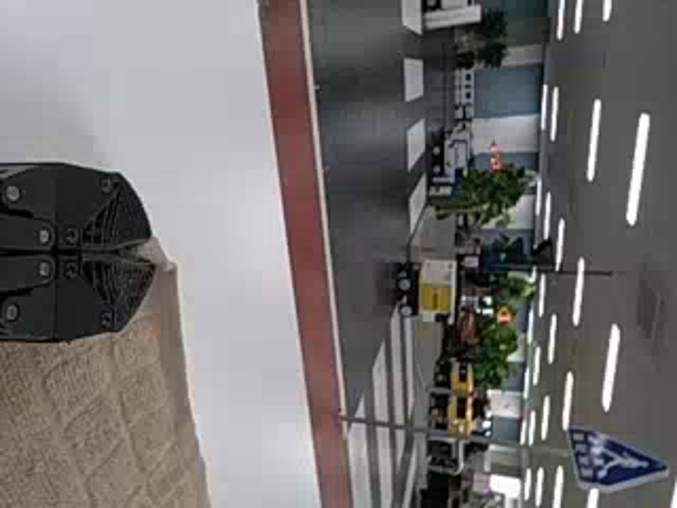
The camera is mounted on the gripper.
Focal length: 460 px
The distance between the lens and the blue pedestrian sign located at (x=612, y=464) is 2.85 meters.
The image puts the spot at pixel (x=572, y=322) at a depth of 8.77 meters.
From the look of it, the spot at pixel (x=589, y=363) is 7.53 meters from the camera.
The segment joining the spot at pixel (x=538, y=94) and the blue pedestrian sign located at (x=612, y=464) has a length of 12.98 meters.
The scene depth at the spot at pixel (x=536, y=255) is 6.29 meters.
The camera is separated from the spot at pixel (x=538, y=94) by 13.65 meters.
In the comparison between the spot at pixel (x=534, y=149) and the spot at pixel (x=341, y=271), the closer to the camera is the spot at pixel (x=341, y=271).
